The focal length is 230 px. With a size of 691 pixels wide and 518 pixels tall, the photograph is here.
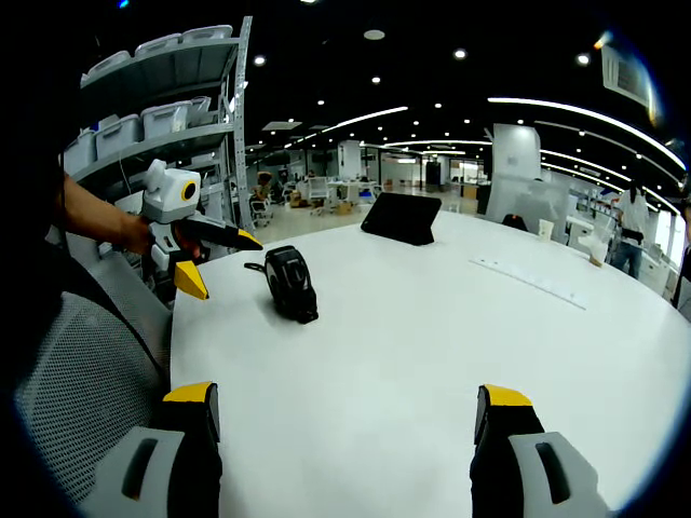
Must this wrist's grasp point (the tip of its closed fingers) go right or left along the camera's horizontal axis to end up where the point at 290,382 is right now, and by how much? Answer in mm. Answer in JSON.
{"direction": "left", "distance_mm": 60}

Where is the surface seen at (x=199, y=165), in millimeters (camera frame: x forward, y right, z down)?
(1590, -1368, -996)

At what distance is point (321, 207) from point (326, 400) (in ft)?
15.714

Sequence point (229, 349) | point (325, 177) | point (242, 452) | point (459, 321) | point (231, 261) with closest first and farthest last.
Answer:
point (242, 452) < point (229, 349) < point (459, 321) < point (231, 261) < point (325, 177)

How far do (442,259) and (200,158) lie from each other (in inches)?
83.74

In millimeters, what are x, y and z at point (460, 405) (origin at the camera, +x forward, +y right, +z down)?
(163, 100, 118)

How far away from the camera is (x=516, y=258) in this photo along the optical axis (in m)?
0.474

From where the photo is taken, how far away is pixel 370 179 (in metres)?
4.974

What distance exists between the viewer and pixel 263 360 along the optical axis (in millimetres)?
227

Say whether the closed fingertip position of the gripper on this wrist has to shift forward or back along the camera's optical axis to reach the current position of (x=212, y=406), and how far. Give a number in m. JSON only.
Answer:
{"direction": "back", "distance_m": 0.046}

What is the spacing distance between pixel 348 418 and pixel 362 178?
5.385 meters

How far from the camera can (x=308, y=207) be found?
4934 millimetres

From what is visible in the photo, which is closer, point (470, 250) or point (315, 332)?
point (315, 332)

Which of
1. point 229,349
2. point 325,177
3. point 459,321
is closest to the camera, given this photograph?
point 229,349

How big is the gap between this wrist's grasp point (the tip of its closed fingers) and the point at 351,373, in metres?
0.093

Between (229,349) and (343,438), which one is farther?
(229,349)

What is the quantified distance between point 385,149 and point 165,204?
5606 millimetres

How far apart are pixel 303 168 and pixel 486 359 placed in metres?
5.651

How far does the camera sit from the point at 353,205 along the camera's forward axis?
189.74 inches

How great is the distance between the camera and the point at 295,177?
505.8cm

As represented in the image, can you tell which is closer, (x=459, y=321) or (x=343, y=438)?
(x=343, y=438)

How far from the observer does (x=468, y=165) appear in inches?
180.63

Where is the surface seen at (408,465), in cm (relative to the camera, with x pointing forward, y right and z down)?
(12.0, 4.4, 14.1)

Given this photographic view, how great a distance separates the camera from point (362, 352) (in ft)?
0.782

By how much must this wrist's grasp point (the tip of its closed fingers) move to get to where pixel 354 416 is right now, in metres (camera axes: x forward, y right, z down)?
(0.041, 0.001, 0.058)

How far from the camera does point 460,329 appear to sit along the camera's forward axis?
0.260 metres

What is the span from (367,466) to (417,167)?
5748 mm
